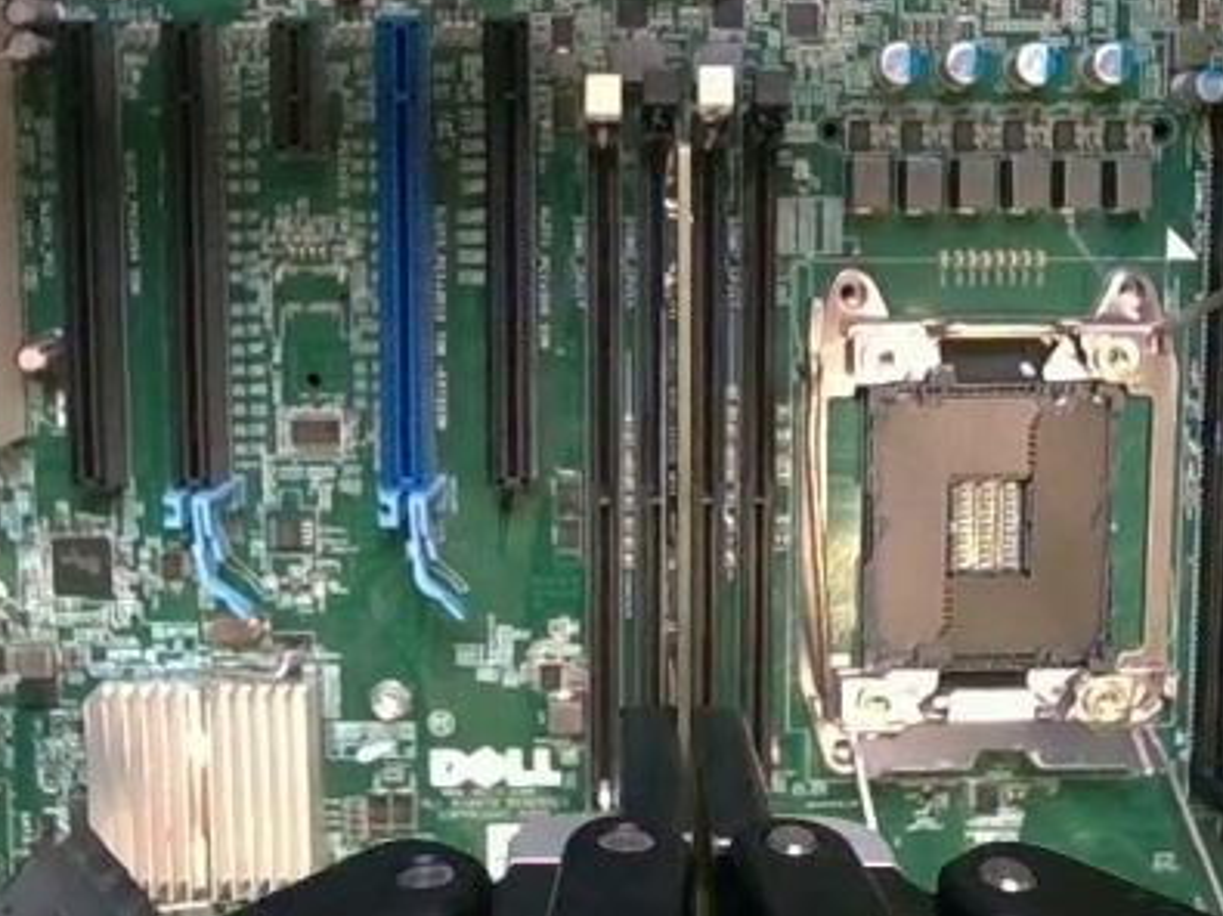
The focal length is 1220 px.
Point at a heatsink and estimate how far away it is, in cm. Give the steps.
Location: (208, 784)
Edges: (91, 793), (319, 780)
Apparent size = sqrt((319 - 91)^2 + (793 - 780)^2) = 228 px
True size: about 4.5 cm
Depth = focal length * true size / apparent size = 1220 * 4.5 / 228 = 24.1 cm
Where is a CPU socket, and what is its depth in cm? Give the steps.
Location: (983, 521)
Edges: (989, 320), (989, 753)
Apparent size = 753 - 320 = 433 px
True size: about 8.6 cm
Depth = focal length * true size / apparent size = 1220 * 8.6 / 433 = 24.2 cm
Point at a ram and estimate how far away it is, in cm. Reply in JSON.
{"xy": [682, 462], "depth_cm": 24.0}
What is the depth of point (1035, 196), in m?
0.238
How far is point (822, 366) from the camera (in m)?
0.244
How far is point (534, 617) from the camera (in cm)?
24.9
